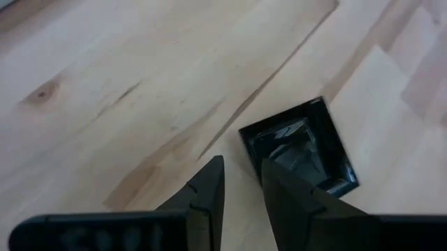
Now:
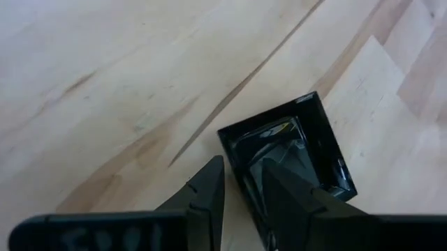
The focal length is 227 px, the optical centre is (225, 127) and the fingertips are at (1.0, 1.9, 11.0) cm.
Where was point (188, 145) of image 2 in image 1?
[214, 142]
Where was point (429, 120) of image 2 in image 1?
[432, 120]
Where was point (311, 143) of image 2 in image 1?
[319, 141]
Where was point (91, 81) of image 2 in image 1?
[136, 90]
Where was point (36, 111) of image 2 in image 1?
[95, 115]
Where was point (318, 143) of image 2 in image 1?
[324, 142]
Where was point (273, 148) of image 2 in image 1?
[288, 146]
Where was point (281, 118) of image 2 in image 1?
[292, 120]
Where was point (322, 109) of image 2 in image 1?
[327, 112]
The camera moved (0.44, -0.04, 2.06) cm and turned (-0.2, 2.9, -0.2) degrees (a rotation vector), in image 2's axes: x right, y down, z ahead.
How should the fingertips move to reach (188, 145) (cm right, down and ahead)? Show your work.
In image 1: (214, 142)
Lens distortion: small
Without the rotation = (214, 142) rotated by (0.2, -2.9, 0.2) degrees = (202, 141)
Shift in x = 202 - 188 = 14 px
Pixels from centre = 202 - 225 = -23 px
Depth = (focal length * move right - pixels from centre * move ahead) / shift = (227 * 0.44 - (-23) * 2.06) / 14 = (99.88 - (-47.38)) / 14 = 147.26 / 14 = 10.5 cm
Right of the camera = (x - centre x) * depth / focal length = (188 - 225) * 10.5 / 227 = -1.7 cm
Down from the camera = (y - centre y) * depth / focal length = (145 - 127) * 10.5 / 227 = 0.8 cm
From the fingertips = (right, down, depth) - fingertips = (-1.7, 0.8, 10.5) - (1.0, 1.9, 11.0) = (-2.7, -1.1, -0.5) cm
Between the fingers? maybe
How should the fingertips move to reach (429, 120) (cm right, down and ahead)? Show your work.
In image 1: (432, 120)
Lens distortion: small
Without the rotation = (432, 120) rotated by (0.2, -2.9, 0.2) degrees = (412, 120)
Shift in x = 412 - 429 = -17 px
Pixels from centre = 412 - 225 = 187 px
Depth = (focal length * move right - pixels from centre * move ahead) / shift = (227 * 0.44 - 187 * 2.06) / (-17) = (99.88 - 385.22) / (-17) = -285.34 / (-17) = 16.8 cm
Right of the camera: about 15.3 cm
Down from the camera: about -0.5 cm
From the fingertips = (right, down, depth) - fingertips = (15.3, -0.5, 16.8) - (1.0, 1.9, 11.0) = (14.3, -2.4, 5.8) cm
Between the fingers? no
